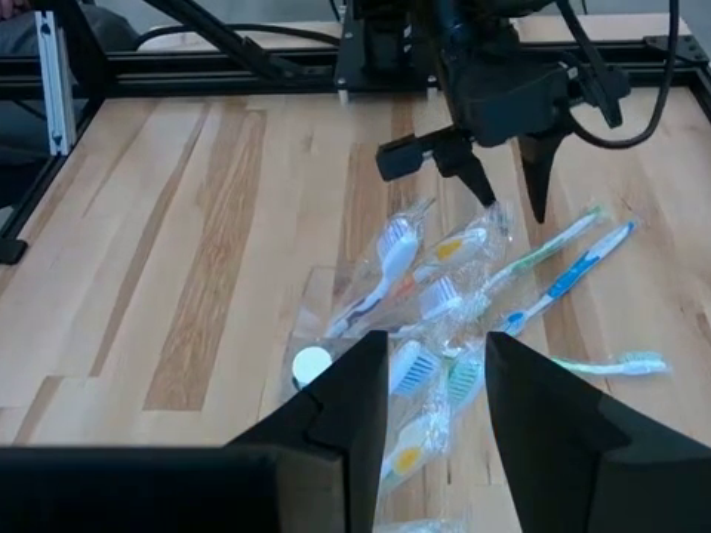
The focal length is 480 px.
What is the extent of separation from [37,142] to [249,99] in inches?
26.93

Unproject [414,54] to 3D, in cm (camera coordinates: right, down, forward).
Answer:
(6.9, -24.7, 55.4)

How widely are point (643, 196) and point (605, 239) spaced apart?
7.8 centimetres

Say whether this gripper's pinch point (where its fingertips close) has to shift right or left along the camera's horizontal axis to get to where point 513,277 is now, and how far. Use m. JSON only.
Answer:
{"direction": "right", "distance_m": 0.117}

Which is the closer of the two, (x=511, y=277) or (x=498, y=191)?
(x=511, y=277)

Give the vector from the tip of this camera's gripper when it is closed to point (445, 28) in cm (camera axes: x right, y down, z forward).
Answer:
(4.0, -17.5, 20.4)

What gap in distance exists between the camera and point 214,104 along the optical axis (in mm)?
589

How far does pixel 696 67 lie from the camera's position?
53.0cm

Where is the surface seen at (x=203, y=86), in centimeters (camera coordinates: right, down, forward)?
(-18.2, -21.8, 59.7)

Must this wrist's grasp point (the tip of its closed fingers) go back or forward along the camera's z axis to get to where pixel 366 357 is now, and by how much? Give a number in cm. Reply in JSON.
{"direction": "back", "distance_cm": 1.9}

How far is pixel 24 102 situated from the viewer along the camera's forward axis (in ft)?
2.125

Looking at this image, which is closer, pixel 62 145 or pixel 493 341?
pixel 493 341

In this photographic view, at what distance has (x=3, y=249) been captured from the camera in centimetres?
46.5

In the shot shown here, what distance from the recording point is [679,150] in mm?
477

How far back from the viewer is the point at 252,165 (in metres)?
0.519

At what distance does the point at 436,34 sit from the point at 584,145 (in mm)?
258

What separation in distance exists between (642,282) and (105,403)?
0.437 meters

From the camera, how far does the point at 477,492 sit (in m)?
0.307

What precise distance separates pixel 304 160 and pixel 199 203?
0.378 ft

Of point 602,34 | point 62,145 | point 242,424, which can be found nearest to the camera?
point 242,424

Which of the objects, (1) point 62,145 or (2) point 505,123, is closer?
(2) point 505,123

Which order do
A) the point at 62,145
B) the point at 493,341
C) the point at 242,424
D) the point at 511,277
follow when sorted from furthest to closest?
the point at 62,145 > the point at 511,277 > the point at 242,424 > the point at 493,341

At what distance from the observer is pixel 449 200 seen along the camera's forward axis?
46.3 cm

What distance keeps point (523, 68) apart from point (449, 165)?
0.082m

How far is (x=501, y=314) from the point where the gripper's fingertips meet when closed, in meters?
0.292

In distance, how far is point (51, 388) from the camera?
0.382 meters

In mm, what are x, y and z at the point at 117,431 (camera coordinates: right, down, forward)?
(-170, 119, 357)
